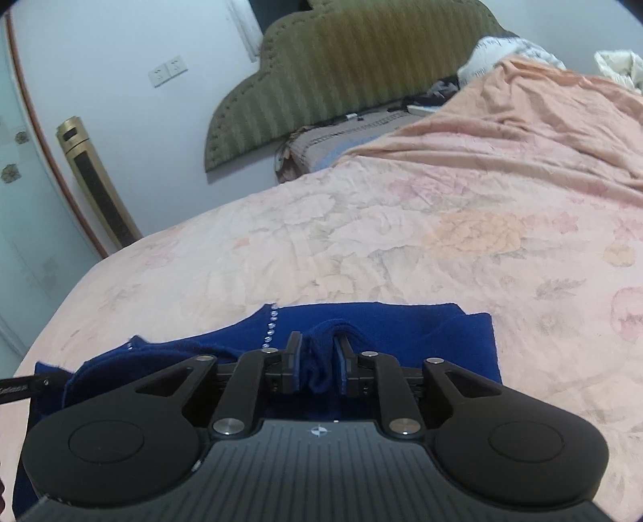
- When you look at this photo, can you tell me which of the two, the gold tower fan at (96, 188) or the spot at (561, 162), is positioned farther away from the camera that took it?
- the gold tower fan at (96, 188)
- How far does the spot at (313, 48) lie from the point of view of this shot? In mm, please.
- 1034 millimetres
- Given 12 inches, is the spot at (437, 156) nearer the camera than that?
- nope
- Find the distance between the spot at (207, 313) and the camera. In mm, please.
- 306 millimetres
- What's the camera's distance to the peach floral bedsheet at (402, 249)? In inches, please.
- 11.0 inches
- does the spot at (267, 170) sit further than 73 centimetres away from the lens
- yep
